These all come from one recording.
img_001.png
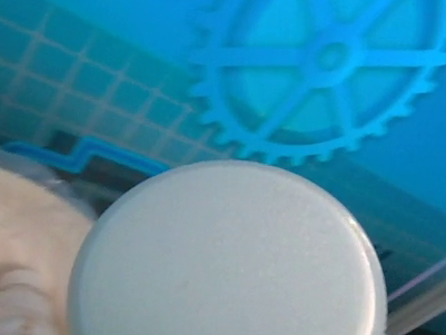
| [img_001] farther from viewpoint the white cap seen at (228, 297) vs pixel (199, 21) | pixel (199, 21) |
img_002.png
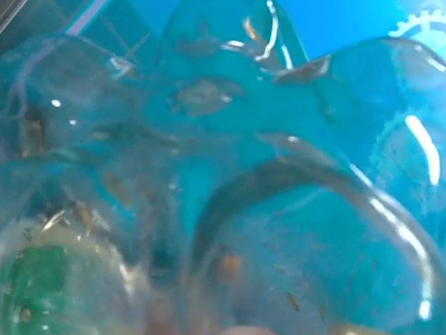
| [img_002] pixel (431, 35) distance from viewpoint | 37.9 centimetres |
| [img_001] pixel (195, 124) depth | 45.2 centimetres |
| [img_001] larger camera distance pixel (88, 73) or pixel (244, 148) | pixel (244, 148) |
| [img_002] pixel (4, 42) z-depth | 48.9 centimetres |
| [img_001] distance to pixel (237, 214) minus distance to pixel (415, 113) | -45.5 centimetres |
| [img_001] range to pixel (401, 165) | 57.9 centimetres |
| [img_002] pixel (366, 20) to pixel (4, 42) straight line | 38.5 centimetres |
